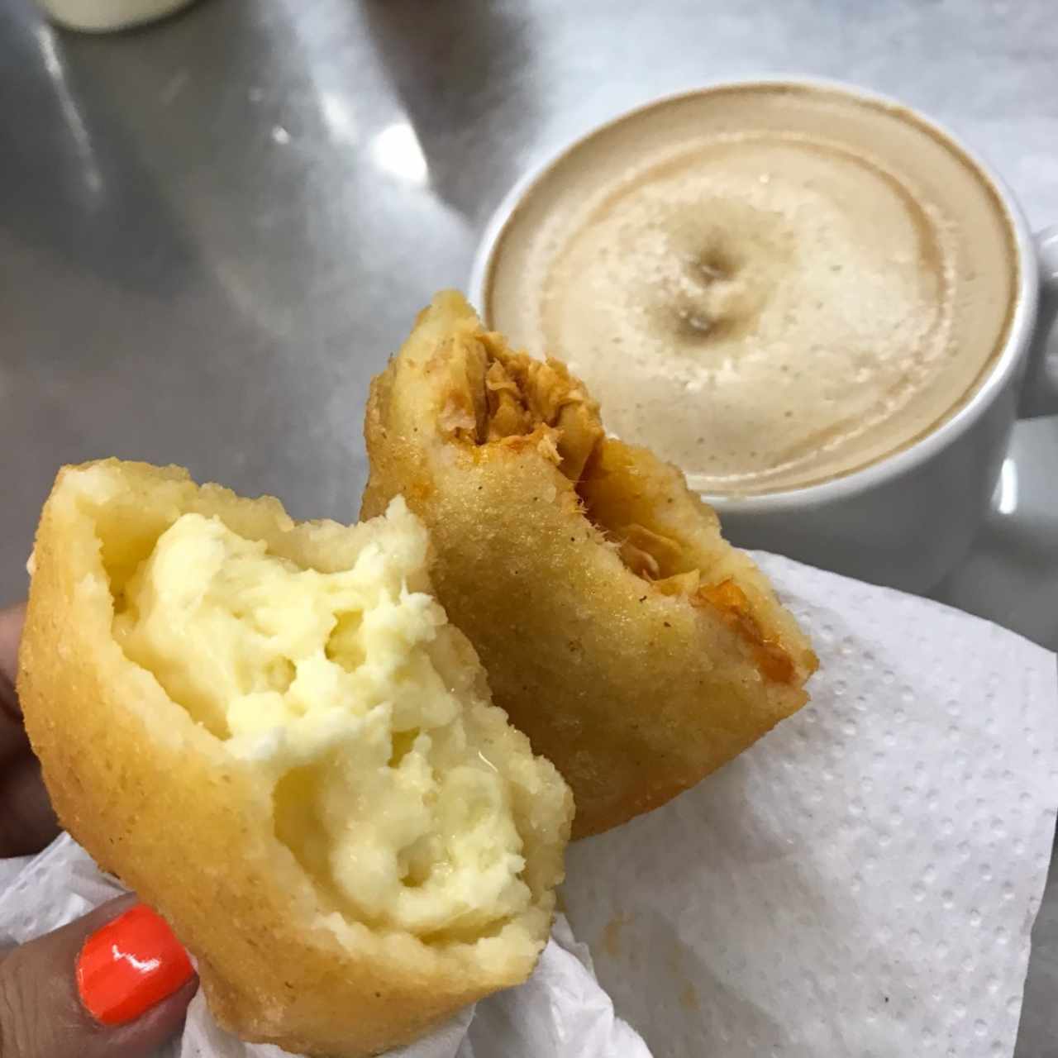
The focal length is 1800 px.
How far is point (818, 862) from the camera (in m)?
0.230
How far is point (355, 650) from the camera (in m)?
0.177
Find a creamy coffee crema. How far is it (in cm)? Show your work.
Location: (763, 279)
Opposite edges: (492, 267), (1012, 292)
Apparent size = sqrt((1012 - 492)**2 + (292 - 267)**2) = 521 px
Real size ~ 7.8 cm
Distance from the camera = focal length * real size / apparent size = 1800 * 7.8 / 521 = 26.9 cm
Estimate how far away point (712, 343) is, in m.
0.264
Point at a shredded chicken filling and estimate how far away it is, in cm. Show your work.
Location: (574, 450)
Opposite edges: (457, 339), (790, 679)
Apparent size = sqrt((790 - 457)**2 + (679 - 339)**2) = 476 px
Real size ~ 5.5 cm
Distance from the camera = focal length * real size / apparent size = 1800 * 5.5 / 476 = 20.8 cm
